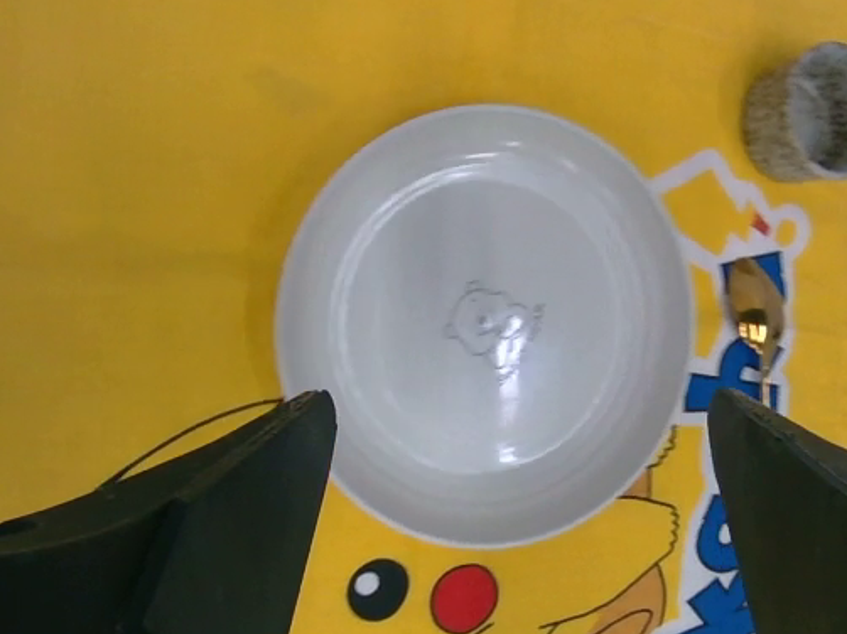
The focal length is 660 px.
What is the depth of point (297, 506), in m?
0.125
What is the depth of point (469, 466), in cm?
31.3
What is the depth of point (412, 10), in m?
0.297
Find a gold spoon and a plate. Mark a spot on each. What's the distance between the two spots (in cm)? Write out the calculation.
Gold spoon: pixel (753, 324), depth ≈ 37.2 cm
Plate: pixel (488, 314), depth ≈ 31.4 cm
Difference across the image ≈ 14.8 cm
Depth difference = 37.2 − 31.4 = 5.8 cm
Total distance = √(difference across the image² + depth difference²) = √(14.8² + 5.8²) = 15.9 cm
